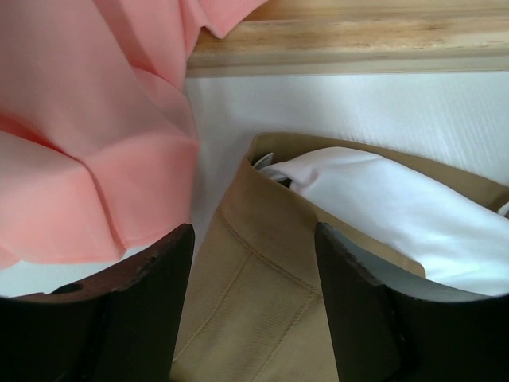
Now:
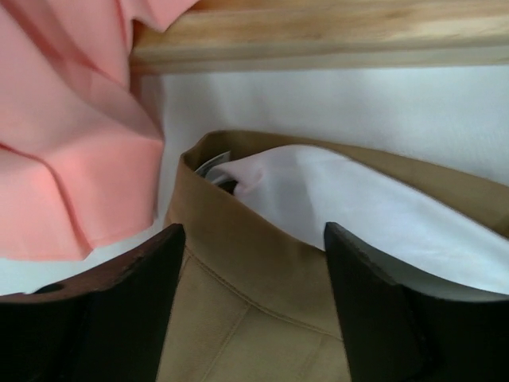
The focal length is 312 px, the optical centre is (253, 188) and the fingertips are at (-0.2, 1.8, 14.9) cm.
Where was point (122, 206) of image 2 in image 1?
[160, 206]
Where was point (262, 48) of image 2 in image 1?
[312, 54]
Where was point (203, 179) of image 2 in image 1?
[263, 176]
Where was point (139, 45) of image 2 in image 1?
[197, 51]
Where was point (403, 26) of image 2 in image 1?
[442, 37]
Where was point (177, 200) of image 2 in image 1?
[232, 196]
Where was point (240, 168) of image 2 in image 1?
[293, 166]
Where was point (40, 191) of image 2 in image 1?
[77, 193]
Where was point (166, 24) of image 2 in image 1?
[226, 31]
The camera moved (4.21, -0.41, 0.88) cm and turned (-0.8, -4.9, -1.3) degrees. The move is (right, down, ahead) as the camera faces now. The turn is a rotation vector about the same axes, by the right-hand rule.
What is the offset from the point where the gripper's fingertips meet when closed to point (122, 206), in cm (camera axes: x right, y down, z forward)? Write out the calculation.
In image 1: (160, 206)
Lens distortion: small
Without the rotation = (160, 206) rotated by (0.8, 4.9, 1.3) degrees = (188, 200)
Shift in x = 188 − 122 = 66 px
Pixels from centre = 188 − 253 = -65 px
Depth = (focal length × move right − pixels from centre × move ahead) / shift = (312 × 4.21 − (-65) × 0.88) / 66 = (1313.52 − (-57.2)) / 66 = 1370.72 / 66 = 20.8 cm
Right of the camera = (x − centre x) × depth / focal length = (122 − 253) × 20.8 / 312 = -8.7 cm
Down from the camera = (y − centre y) × depth / focal length = (206 − 188) × 20.8 / 312 = 1.2 cm
Offset = (right, down, depth) − fingertips = (-8.7, 1.2, 20.8) − (-0.2, 1.8, 14.9) = (-8.5, -0.6, 5.9) cm
Between the fingers? no
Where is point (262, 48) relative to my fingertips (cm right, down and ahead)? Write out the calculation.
In image 1: (312, 54)
Lens distortion: small
Without the rotation = (312, 54) rotated by (0.8, 4.9, 1.3) degrees = (344, 48)
Shift in x = 344 − 262 = 82 px
Pixels from centre = 344 − 253 = 91 px
Depth = (focal length × move right − pixels from centre × move ahead) / shift = (312 × 4.21 − 91 × 0.88) / 82 = (1313.52 − 80.08) / 82 = 1233.44 / 82 = 15.0 cm
Right of the camera = (x − centre x) × depth / focal length = (262 − 253) × 15.0 / 312 = 0.4 cm
Down from the camera = (y − centre y) × depth / focal length = (48 − 188) × 15.0 / 312 = -6.7 cm
Offset = (right, down, depth) − fingertips = (0.4, -6.7, 15.0) − (-0.2, 1.8, 14.9) = (0.6, -8.5, 0.1) cm
Between the fingers? no
